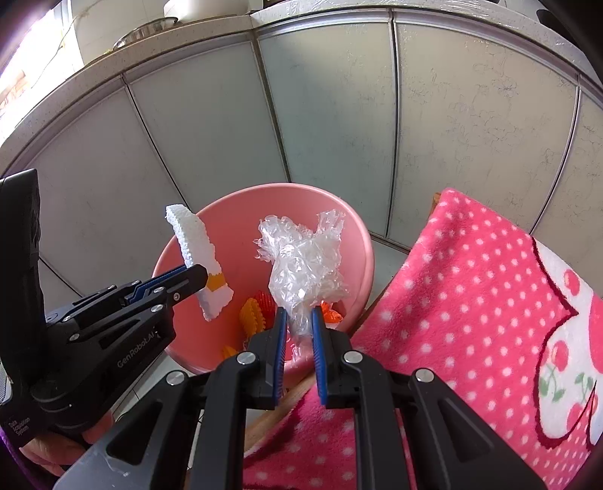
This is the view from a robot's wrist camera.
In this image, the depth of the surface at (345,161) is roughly 0.607 meters.
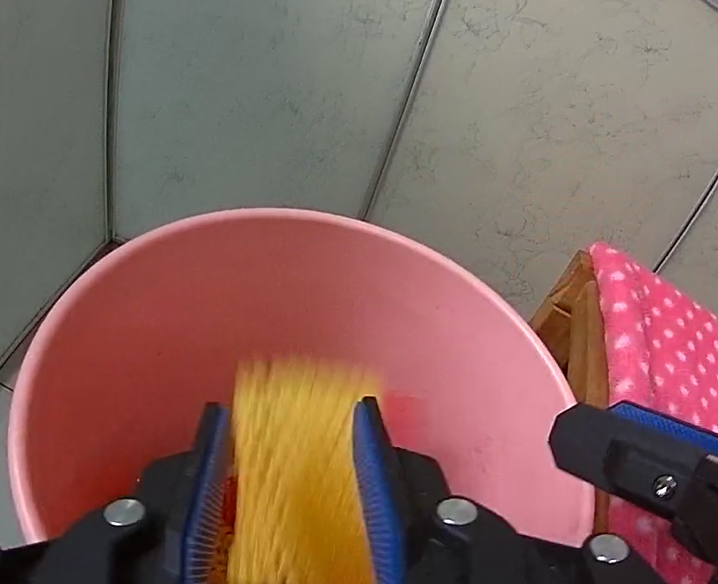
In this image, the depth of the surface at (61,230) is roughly 0.613 meters.
